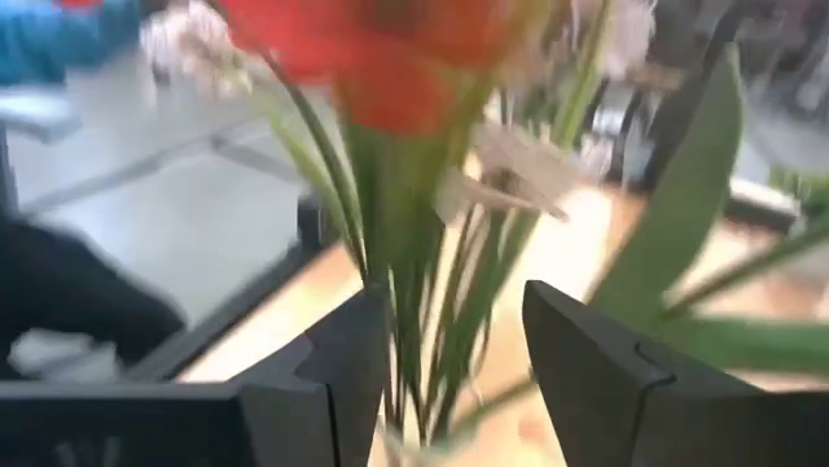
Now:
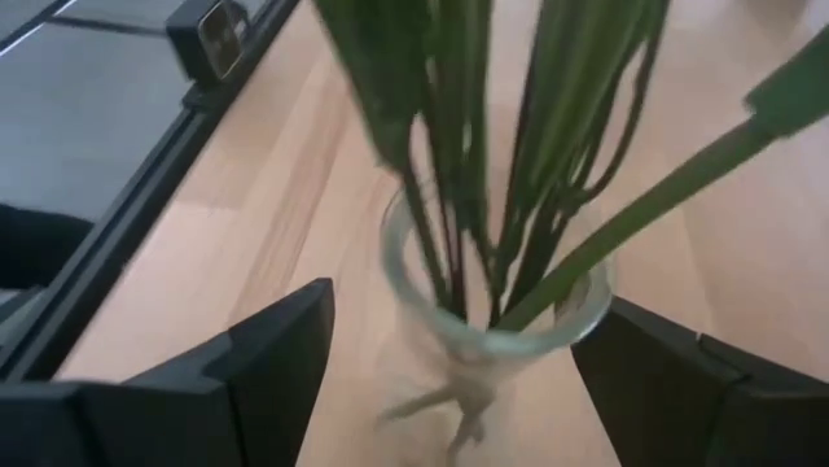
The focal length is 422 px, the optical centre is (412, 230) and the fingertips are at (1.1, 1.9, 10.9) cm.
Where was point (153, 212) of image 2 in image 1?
[249, 308]
